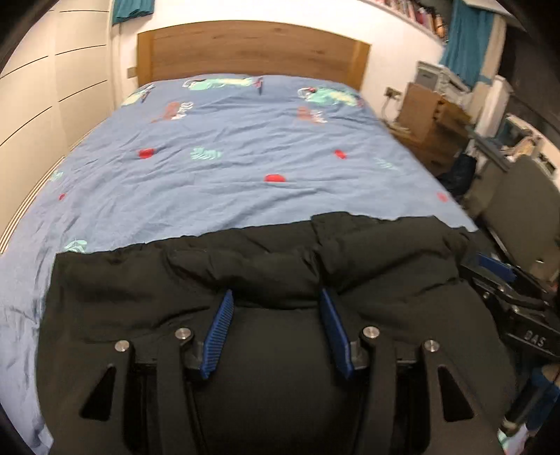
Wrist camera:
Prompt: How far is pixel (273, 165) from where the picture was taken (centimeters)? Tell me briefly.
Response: It's about 47.4 centimetres away.

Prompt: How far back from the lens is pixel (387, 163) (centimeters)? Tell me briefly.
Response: That's 59.5 centimetres.

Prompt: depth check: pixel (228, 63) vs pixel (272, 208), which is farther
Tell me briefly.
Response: I think pixel (228, 63).

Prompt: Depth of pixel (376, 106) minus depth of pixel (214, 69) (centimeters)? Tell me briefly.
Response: Roughly 34.2 centimetres.

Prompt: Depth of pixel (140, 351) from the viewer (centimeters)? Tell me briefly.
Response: The camera is 6.4 centimetres from pixel (140, 351).

